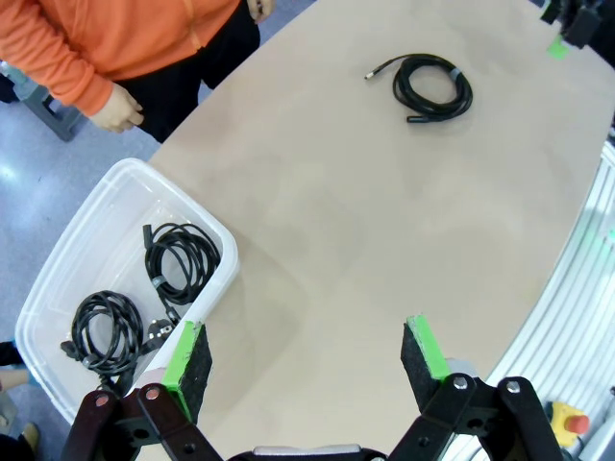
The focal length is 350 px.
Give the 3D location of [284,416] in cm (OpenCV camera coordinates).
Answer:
(-2.9, 24.0, 42.5)

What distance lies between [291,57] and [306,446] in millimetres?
598

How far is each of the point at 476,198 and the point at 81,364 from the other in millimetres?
646

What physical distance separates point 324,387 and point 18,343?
43.8cm

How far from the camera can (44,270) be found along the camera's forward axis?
1.221 ft

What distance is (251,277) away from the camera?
466 millimetres

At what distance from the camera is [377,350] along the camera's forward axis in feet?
1.424

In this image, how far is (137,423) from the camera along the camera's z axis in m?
0.086

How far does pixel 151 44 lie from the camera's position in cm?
48.7

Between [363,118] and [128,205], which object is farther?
[363,118]

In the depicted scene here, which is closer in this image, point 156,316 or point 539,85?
point 156,316

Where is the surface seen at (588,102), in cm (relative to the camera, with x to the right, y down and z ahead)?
(54.7, -26.2, 47.8)

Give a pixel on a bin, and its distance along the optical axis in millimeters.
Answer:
(67,250), 388 millimeters

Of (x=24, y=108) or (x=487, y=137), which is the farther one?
(x=24, y=108)

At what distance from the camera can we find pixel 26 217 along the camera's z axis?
1.524 m

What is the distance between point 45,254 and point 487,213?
6.292 ft

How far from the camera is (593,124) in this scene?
469mm

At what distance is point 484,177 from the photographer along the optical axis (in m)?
0.467
